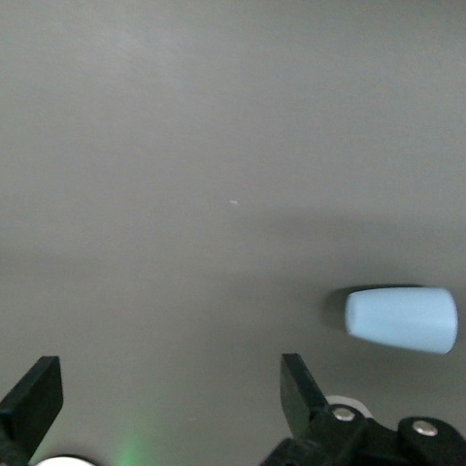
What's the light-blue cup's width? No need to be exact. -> Just about 7 centimeters.
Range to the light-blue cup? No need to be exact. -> I'd say 43 centimeters.
